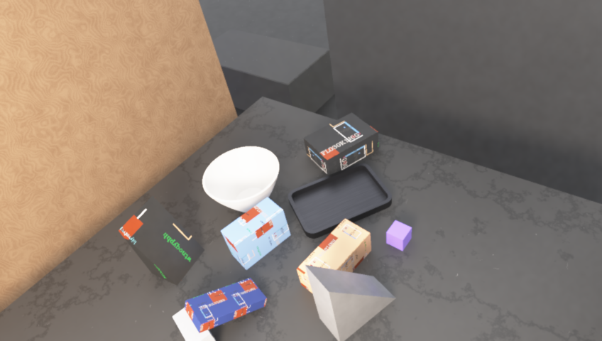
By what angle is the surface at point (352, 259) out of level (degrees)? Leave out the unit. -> 90
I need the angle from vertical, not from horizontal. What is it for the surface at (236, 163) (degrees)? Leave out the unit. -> 26
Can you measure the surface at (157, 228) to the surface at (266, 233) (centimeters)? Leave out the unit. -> 17.5
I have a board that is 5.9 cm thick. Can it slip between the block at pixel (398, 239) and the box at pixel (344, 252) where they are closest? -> no
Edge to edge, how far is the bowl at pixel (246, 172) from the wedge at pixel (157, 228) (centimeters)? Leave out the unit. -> 6.7
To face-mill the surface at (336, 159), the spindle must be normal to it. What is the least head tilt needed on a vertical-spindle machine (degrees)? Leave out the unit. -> 89
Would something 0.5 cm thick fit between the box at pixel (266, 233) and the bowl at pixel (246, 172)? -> yes
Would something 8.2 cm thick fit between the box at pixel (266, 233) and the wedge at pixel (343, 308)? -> yes
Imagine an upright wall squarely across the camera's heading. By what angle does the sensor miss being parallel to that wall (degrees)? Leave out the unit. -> 43
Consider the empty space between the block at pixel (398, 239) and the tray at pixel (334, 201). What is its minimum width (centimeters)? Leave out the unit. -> 4.8
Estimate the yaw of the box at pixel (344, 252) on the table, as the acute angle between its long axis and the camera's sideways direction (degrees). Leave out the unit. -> 47
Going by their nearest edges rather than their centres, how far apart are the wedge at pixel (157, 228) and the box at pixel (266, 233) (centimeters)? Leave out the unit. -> 5.4
